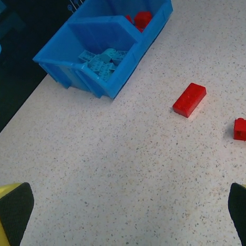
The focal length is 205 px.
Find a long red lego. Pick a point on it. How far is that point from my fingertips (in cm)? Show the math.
Where the fingertips would meet: at (130, 194), depth: about 9.3 cm
Long red lego: at (190, 99), depth: about 37.6 cm
Ahead = object depth - fingertip depth = 37.6 - 9.3 = 28.3 cm
Right of the fingertips: about 11.4 cm
Down from the fingertips: about -7.2 cm
Total distance = sqrt(ahead^2 + right^2 + down^2) = sqrt(28.3^2 + 11.4^2 + (-7.2)^2) = 31.3 cm
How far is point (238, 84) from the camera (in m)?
0.37
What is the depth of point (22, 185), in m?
0.09
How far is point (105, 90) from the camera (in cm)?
43.9
